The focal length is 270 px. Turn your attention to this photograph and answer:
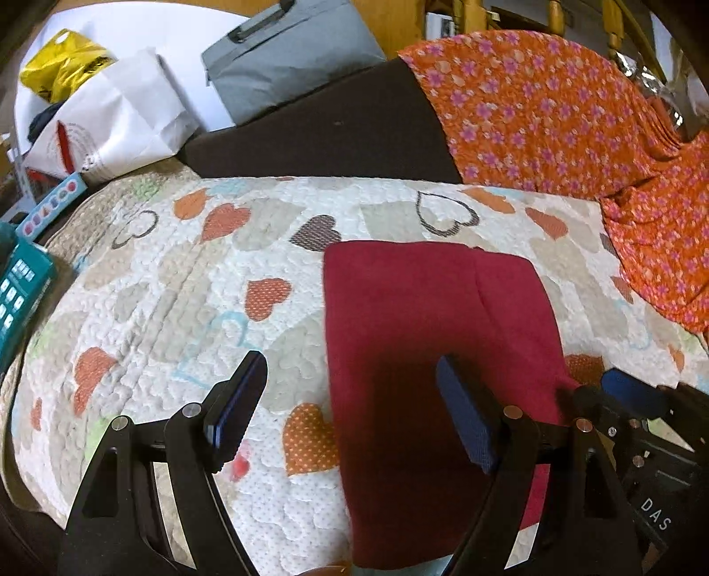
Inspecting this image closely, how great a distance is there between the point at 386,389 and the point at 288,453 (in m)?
0.09

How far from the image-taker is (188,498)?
0.04 meters

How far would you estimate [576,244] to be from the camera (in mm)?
350

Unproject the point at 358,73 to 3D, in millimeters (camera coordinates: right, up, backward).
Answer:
(14, 415, -400)

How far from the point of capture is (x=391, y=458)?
13.8 centimetres

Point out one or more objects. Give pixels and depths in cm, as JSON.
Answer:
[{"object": "heart-patterned quilt", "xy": [186, 283], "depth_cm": 31.1}, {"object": "dark red garment", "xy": [425, 336], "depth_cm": 18.6}]

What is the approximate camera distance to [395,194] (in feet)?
1.43

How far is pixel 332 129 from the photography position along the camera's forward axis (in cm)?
47.4

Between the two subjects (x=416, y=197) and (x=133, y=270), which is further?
(x=416, y=197)

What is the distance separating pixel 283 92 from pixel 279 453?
1.990 ft

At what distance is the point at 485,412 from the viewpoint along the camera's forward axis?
0.07 m

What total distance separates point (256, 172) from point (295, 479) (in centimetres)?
58.1

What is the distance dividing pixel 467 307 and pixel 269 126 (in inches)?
20.78

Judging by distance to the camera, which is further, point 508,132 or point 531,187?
point 531,187

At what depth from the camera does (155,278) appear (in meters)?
0.31

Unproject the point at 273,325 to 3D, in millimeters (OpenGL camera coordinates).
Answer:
(-81, -36, -274)

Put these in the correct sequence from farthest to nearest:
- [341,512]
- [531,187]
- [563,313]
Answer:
[531,187]
[563,313]
[341,512]

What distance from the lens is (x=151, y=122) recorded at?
41.0cm
